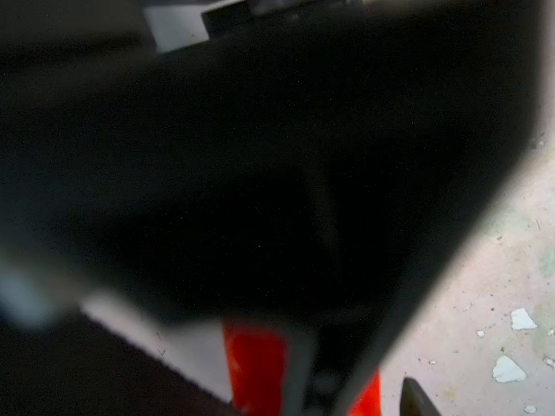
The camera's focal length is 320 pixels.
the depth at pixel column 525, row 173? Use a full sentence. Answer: The distance from the camera to pixel column 525, row 173 is 15.4 cm.
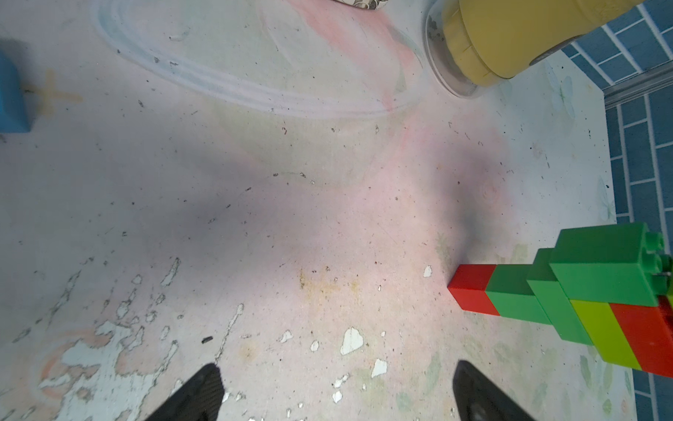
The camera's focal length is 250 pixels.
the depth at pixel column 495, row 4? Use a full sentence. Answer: The distance from the camera to pixel column 495, row 4 is 21.8 cm.
